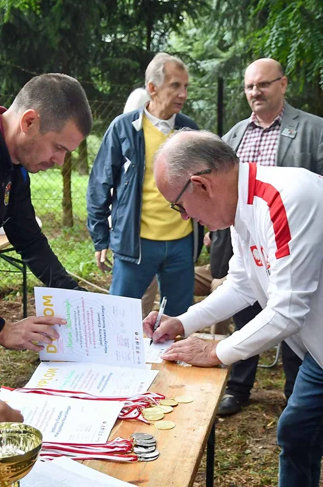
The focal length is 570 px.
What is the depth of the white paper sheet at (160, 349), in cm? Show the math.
Edges: (143, 341), (174, 341)
Physical size ≈ 11.3 cm
Size in pixels = 174 - 143 = 31 px
Depth = focal length * physical size / size in pixels = 570 * 11.3 / 31 = 207.8 cm
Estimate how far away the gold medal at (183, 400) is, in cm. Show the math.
Edges: (174, 399), (193, 399)
Physical size ≈ 5.9 cm
Size in pixels = 193 - 174 = 19 px
Depth = focal length * physical size / size in pixels = 570 * 5.9 / 19 = 177.0 cm
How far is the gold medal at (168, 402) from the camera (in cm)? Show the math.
Edges: (159, 401), (178, 404)
Physical size ≈ 5.8 cm
Size in pixels = sqrt((178 - 159)^2 + (404 - 401)^2) = 19 px
Depth = focal length * physical size / size in pixels = 570 * 5.8 / 19 = 174.0 cm
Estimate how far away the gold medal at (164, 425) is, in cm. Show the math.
Edges: (154, 425), (175, 425)
Physical size ≈ 5.9 cm
Size in pixels = 175 - 154 = 21 px
Depth = focal length * physical size / size in pixels = 570 * 5.9 / 21 = 160.1 cm
